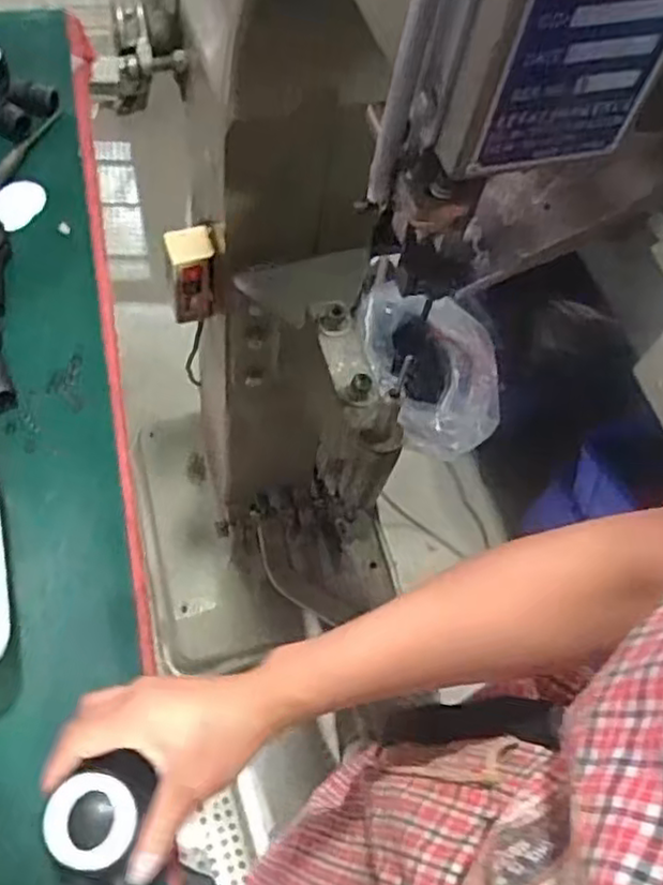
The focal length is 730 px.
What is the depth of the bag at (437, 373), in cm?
71.2
